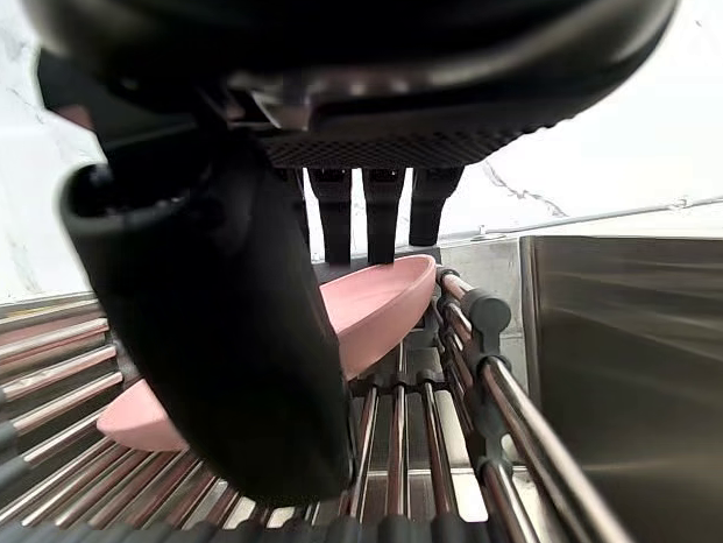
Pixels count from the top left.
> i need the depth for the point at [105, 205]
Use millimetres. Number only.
49
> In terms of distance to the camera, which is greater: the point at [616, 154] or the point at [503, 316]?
point at [616, 154]
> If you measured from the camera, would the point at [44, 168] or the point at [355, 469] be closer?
point at [355, 469]
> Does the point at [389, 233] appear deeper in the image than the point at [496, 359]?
Yes
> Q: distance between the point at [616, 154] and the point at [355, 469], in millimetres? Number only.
446
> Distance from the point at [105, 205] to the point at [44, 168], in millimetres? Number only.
616
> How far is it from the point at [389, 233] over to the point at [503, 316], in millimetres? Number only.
78
